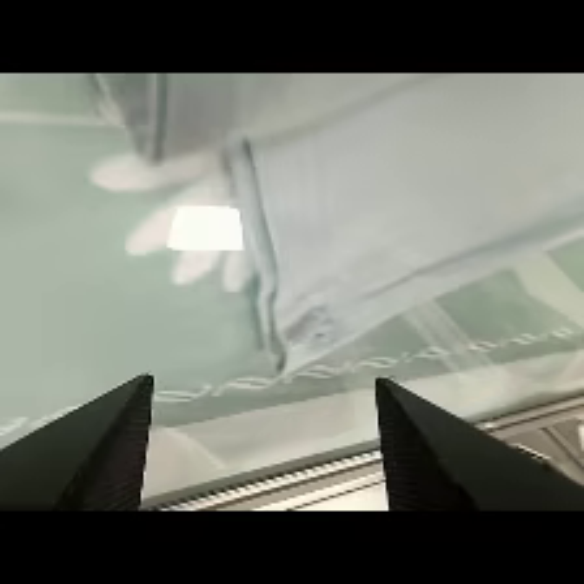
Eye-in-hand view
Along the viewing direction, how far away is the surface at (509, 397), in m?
about 0.402 m
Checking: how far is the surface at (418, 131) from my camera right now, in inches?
about 8.7 in
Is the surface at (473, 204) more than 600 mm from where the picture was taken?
no
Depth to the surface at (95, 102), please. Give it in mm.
about 165 mm
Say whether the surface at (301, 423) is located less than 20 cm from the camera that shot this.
no
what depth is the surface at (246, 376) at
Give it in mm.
about 265 mm
